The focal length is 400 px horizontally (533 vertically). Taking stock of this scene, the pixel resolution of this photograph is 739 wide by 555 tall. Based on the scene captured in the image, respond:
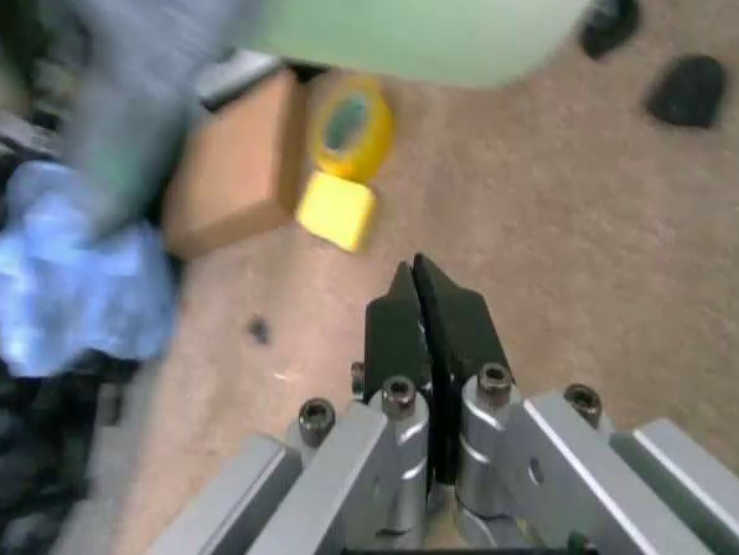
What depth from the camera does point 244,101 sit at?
2.335 ft

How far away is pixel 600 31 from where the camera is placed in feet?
1.440

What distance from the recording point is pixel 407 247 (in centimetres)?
51.7

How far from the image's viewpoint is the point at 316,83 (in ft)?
2.315

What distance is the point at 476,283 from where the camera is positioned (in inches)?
17.66

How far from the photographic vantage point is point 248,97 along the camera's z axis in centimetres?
71.0

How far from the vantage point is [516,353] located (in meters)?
0.402

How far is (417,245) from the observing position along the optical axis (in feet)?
1.671

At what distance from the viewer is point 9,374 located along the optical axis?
0.643m
